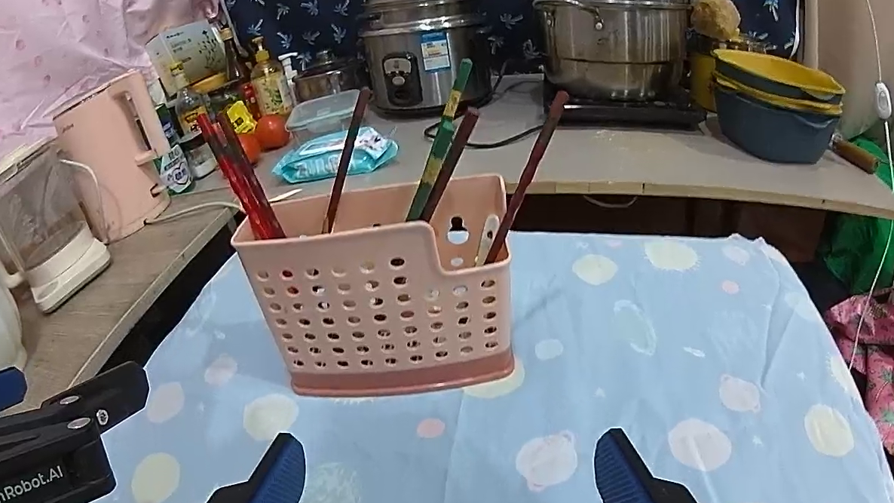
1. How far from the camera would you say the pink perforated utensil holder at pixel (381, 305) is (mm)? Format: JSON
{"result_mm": 313}
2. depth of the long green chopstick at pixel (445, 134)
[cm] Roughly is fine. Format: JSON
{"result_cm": 23}
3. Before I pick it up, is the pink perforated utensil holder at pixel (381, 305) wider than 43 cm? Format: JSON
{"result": false}
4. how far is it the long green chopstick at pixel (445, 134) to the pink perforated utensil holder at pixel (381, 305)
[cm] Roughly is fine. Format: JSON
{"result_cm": 13}
